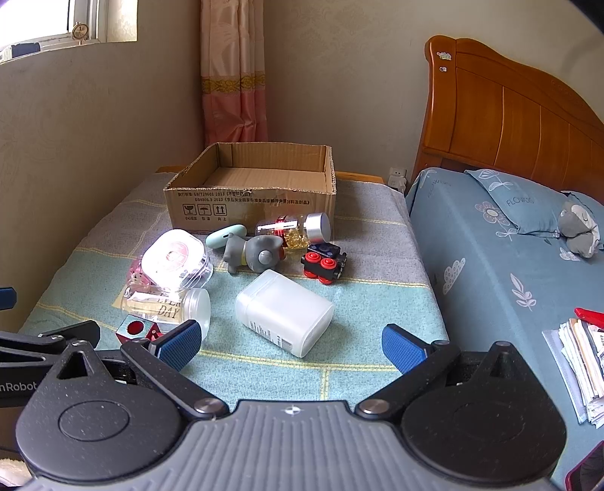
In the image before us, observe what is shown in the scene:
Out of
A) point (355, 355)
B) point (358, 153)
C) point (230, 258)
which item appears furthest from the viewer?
point (358, 153)

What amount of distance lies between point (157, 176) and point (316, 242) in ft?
1.495

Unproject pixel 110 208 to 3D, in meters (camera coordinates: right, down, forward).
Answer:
(-0.426, -0.120, 0.555)

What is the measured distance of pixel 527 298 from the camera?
0.478 m

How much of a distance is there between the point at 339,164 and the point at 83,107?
44.96 inches

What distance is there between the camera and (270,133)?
124.1cm

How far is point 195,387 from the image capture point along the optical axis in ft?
0.209

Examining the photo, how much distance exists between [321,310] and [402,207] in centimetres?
38.0

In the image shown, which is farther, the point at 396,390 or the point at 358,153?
the point at 358,153

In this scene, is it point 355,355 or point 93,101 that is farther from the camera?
point 93,101

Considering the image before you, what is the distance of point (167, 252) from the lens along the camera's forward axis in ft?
1.018

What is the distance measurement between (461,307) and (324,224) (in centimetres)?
53.6

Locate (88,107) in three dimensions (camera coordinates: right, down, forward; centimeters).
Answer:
(-41.8, -31.3, 40.0)

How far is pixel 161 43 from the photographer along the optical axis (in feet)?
1.848

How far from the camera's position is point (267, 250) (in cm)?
33.4

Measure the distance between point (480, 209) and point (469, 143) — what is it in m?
0.380

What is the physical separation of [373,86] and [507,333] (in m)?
1.109

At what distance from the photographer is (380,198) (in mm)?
543

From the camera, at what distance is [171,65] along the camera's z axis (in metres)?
0.658

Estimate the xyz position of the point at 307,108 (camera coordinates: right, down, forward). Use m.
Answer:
(0.069, -0.690, 1.152)

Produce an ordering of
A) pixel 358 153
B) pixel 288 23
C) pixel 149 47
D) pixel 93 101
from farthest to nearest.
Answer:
pixel 358 153
pixel 288 23
pixel 149 47
pixel 93 101

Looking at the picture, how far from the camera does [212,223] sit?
16.26 inches

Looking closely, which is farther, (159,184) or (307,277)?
(159,184)
